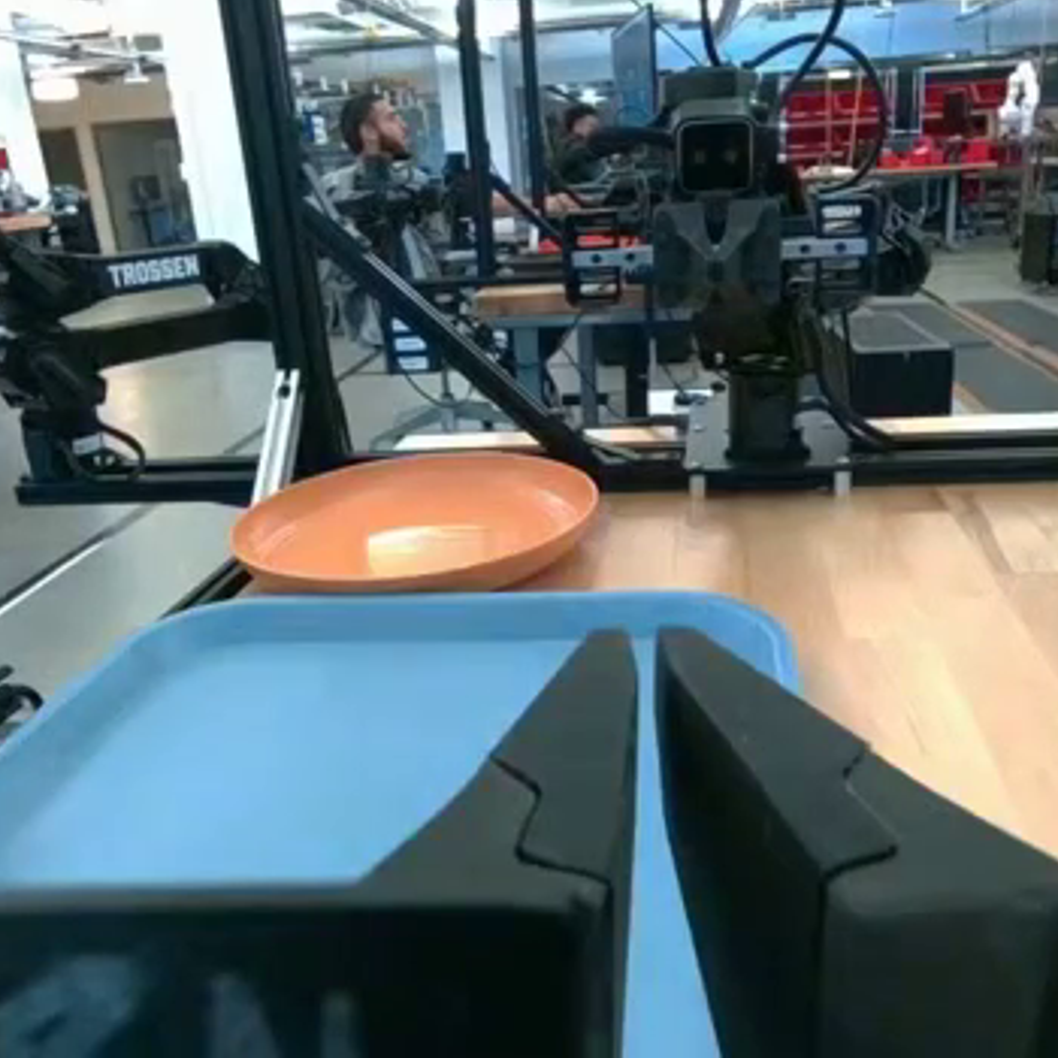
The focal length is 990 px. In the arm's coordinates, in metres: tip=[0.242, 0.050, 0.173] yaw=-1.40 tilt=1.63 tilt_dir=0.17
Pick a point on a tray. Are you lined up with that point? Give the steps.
Tray: at (170, 784)
Where the gripper would land if lowered vertically: below the picture
Offset right in the picture ≈ -0.198 m
Offset up in the picture ≈ 0.280 m
Picture right, in the arm's axes = (cos(yaw), sin(yaw)) = (cos(-1.40), sin(-1.40)) = (0.170, -0.985)
Picture up, in the arm's axes = (-sin(yaw), cos(yaw)) = (0.985, 0.170)
Move = offset right · picture right + offset up · picture up = -0.198 · (0.170, -0.985) + 0.280 · (0.985, 0.170) = (0.242, 0.243) m
Target = tip + move = (0.242, 0.050) + (0.242, 0.243) = (0.484, 0.293) m
Length of the move = √(0.242² + 0.243²) = 0.343 m
Lined up (within 0.02 m)? 0.343 ≥ 0.02, so no
